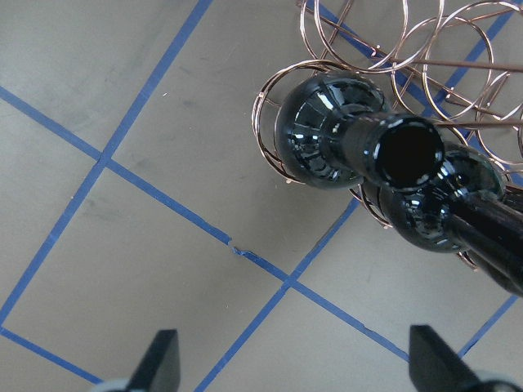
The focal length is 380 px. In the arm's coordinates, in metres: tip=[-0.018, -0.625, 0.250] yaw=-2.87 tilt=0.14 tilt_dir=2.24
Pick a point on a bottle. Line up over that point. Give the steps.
Bottle: pixel (338, 136)
Going straight down, the gripper lands at: (261, 199)
Error right in the image ≈ 0.041 m
Error up in the image ≈ 0.076 m
Image right, in the arm's axes = (cos(yaw), sin(yaw)) = (cos(-2.87), sin(-2.87)) = (-0.963, -0.268)
Image up, in the arm's axes = (-sin(yaw), cos(yaw)) = (0.268, -0.963)
Move = error right × image right + error up × image up = 0.041 × (-0.963, -0.268) + 0.076 × (0.268, -0.963) = (-0.019, -0.084) m
Target = tip + move = (-0.018, -0.625) + (-0.019, -0.084) = (-0.037, -0.709) m
Distance to move = √((-0.019)² + (-0.084)²) = 0.086 m
Lined up before moving (within 0.02 m)? 0.086 ≥ 0.02, so no
